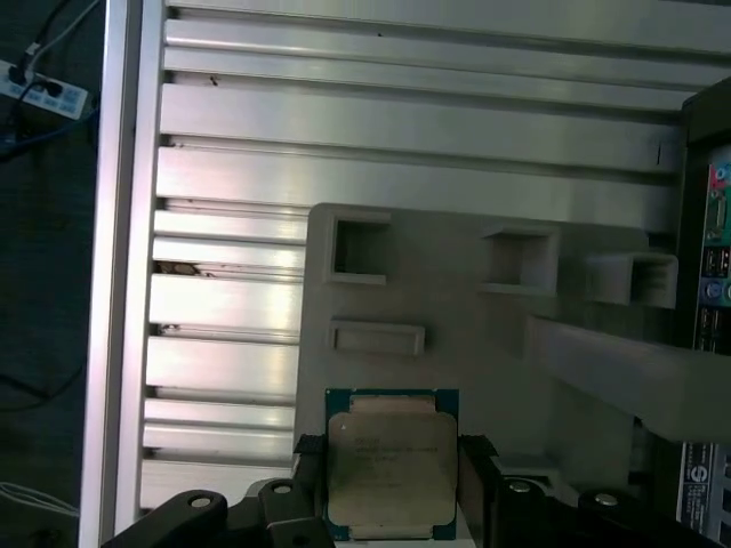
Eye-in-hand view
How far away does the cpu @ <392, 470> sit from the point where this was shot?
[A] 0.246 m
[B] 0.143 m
B

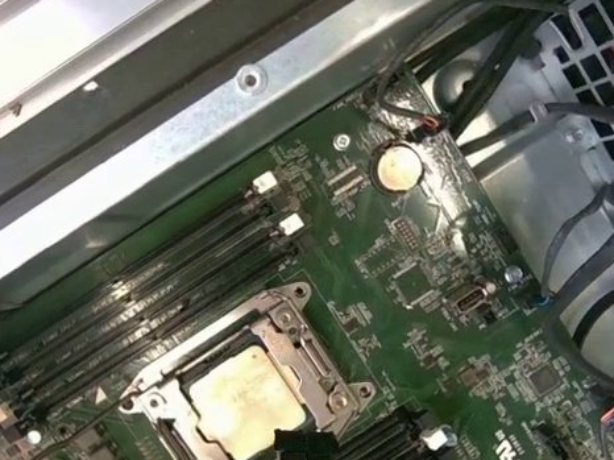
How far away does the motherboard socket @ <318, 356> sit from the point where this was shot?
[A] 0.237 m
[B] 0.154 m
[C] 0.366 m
A

